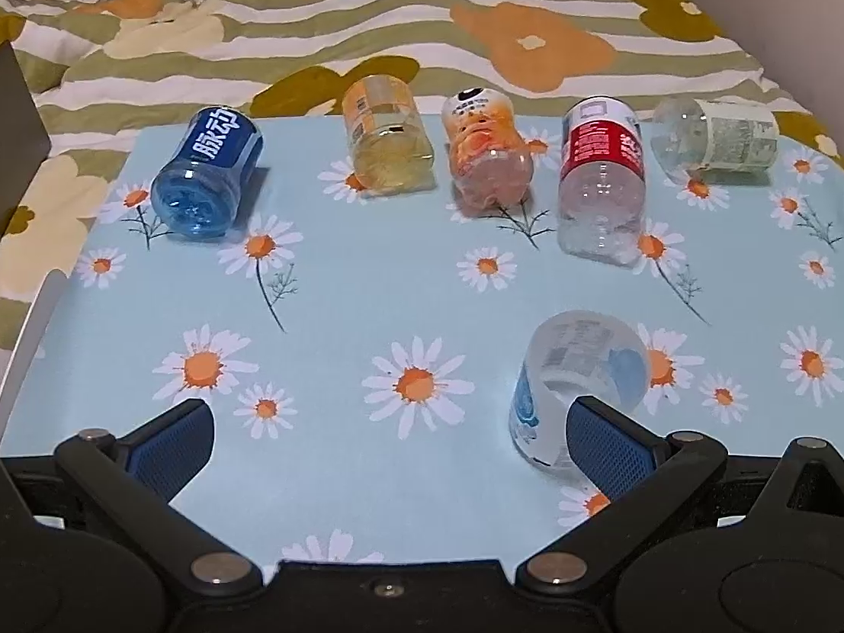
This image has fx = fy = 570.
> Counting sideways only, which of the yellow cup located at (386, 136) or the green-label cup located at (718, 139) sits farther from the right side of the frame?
the yellow cup
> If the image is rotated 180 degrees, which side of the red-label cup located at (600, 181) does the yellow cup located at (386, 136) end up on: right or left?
right
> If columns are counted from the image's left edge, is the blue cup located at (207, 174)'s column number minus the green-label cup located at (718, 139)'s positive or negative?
negative
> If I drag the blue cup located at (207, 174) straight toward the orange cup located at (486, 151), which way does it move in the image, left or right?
right
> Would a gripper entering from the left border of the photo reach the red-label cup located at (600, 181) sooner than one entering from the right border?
no
